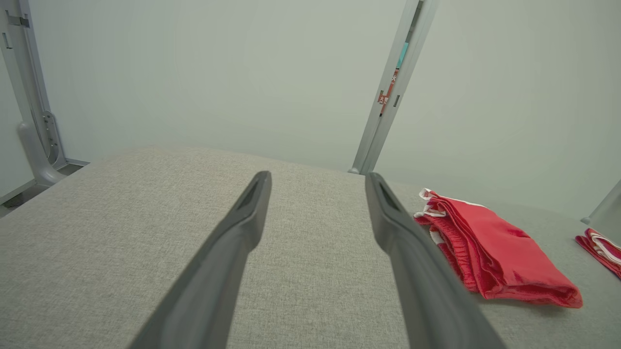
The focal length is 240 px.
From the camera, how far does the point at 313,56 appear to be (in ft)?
2.12

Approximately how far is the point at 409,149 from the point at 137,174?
722 mm

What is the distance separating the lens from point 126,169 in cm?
34.5

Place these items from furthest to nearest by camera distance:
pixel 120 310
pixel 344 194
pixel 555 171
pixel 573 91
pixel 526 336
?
pixel 555 171, pixel 573 91, pixel 344 194, pixel 526 336, pixel 120 310

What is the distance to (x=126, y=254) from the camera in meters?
0.22

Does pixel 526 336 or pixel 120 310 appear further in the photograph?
pixel 526 336

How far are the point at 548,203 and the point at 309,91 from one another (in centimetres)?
99.2

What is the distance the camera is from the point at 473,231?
268mm

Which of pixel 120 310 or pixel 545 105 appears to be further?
pixel 545 105

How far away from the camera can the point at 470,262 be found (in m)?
0.25

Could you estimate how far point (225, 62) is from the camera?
0.66m

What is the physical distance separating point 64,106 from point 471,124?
1287mm

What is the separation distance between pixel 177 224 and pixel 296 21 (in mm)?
572

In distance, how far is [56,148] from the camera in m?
0.76

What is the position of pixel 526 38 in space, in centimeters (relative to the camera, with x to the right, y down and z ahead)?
(58.9, -34.8, 61.5)

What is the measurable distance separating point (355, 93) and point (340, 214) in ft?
1.52

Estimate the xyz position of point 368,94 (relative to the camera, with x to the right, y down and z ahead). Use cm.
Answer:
(17.1, -21.1, 69.1)

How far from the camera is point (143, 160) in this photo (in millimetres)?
372

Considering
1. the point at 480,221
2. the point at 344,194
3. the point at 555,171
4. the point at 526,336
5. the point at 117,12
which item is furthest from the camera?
the point at 555,171

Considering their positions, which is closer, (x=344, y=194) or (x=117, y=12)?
(x=344, y=194)

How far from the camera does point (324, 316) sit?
0.21 metres

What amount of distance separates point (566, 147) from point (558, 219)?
43.9 cm

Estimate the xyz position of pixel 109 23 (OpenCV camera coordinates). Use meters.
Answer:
(-0.540, -0.386, 0.610)
